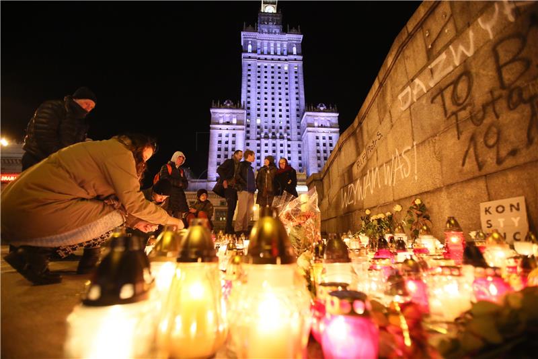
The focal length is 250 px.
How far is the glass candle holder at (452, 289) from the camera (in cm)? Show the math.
Opposite edges: (449, 265), (449, 321)
True size ≈ 25.8 cm
Size in pixels = 321 − 265 = 56 px
Distance = focal length × true size / size in pixels = 250 × 25.8 / 56 = 115.2 cm
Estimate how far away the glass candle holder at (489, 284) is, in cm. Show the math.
Opposite edges: (471, 288), (511, 288)
True size ≈ 18.2 cm
Size in pixels = 511 − 471 = 40 px
Distance = focal length × true size / size in pixels = 250 × 18.2 / 40 = 113.8 cm
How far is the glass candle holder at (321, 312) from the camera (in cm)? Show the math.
Opposite edges: (345, 283), (316, 341)
True size ≈ 26.7 cm
Size in pixels = √((345 − 316)² + (341 − 283)²) = 65 px
Distance = focal length × true size / size in pixels = 250 × 26.7 / 65 = 102.7 cm
